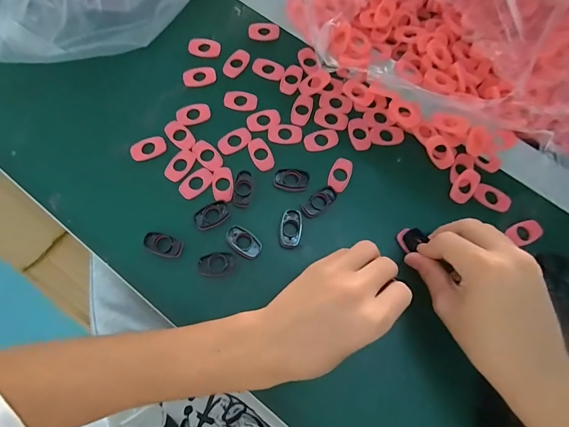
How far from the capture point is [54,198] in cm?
29.5

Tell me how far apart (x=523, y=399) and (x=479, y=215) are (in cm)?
15.2

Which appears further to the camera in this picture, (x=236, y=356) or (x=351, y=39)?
(x=351, y=39)

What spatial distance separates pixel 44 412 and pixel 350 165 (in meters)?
0.299

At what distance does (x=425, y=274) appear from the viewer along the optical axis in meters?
0.269

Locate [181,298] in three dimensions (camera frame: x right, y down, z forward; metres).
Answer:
(-0.086, 0.070, 0.274)

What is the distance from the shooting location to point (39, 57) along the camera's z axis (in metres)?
0.288

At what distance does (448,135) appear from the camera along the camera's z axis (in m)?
0.322

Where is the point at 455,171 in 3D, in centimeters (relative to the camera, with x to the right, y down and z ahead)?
(15.8, -4.0, 31.9)

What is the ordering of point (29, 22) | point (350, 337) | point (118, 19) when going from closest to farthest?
point (350, 337)
point (29, 22)
point (118, 19)

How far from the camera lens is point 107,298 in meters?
0.430

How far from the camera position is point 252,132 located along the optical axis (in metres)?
0.316

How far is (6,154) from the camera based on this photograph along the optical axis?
0.983 feet

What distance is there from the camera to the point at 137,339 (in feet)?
0.780

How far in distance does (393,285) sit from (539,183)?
20.1cm

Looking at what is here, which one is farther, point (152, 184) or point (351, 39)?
point (351, 39)

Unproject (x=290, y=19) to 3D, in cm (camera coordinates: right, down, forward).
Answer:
(0.6, -21.0, 35.5)

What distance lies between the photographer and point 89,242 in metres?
0.291

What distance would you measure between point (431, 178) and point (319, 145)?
0.109m

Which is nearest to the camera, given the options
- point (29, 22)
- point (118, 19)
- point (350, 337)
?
point (350, 337)

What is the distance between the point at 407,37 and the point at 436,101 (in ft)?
0.293

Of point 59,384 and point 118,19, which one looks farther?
point 118,19

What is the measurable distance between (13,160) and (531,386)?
0.443 meters
